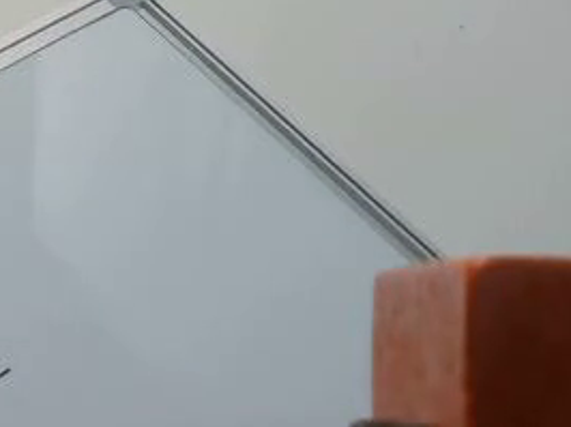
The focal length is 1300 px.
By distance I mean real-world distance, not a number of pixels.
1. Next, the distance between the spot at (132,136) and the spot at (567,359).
Around 550 mm
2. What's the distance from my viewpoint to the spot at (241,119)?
Around 657 mm
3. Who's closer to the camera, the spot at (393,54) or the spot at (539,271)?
The spot at (539,271)
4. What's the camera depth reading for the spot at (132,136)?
Around 639 mm
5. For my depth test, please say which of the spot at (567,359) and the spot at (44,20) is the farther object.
The spot at (44,20)
